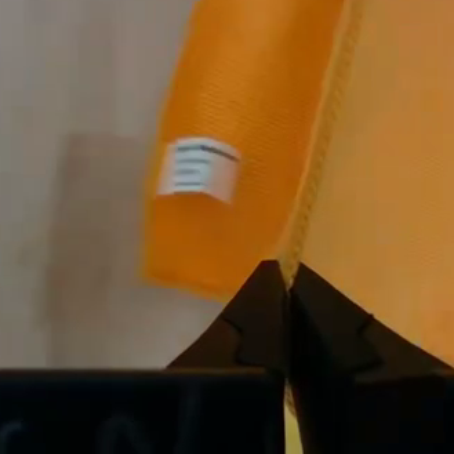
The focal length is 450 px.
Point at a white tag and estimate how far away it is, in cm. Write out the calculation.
Position in the image: (199, 170)
Endpoints: (164, 162), (235, 175)
Span in pixels = √((235 - 164)² + (175 - 162)²) = 72 px
Actual span ≈ 2.6 cm
Depth = focal length · actual span / span in pixels = 450 · 2.6 / 72 = 16.2 cm
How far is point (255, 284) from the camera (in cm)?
8.9
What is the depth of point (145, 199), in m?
0.169
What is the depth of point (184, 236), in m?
0.165
